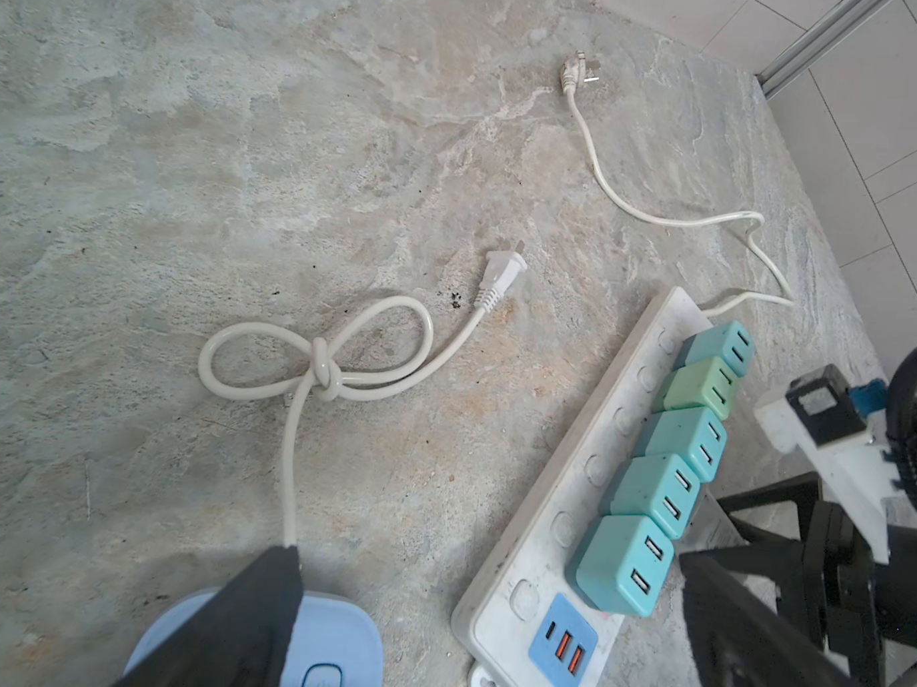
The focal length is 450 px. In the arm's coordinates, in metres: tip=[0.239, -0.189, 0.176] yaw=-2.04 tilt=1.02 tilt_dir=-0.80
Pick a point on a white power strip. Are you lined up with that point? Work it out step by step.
White power strip: pixel (502, 608)
Where the gripper would land if it went straight down: (344, 552)
Gap right in the image ≈ 0.077 m
Gap up in the image ≈ -0.024 m
Image right, in the arm's axes = (cos(yaw), sin(yaw)) = (cos(-2.04), sin(-2.04)) = (-0.452, -0.892)
Image up, in the arm's axes = (-sin(yaw), cos(yaw)) = (0.892, -0.452)
Move = gap right * image right + gap up * image up = 0.077 * (-0.452, -0.892) + (-0.024) * (0.892, -0.452) = (-0.056, -0.058) m
Target = tip + move = (0.239, -0.189) + (-0.056, -0.058) = (0.183, -0.247) m
Length of the move = sqrt((-0.056)^2 + (-0.058)^2) = 0.081 m
Lined up (within 0.02 m)? 0.081 >= 0.02, so no
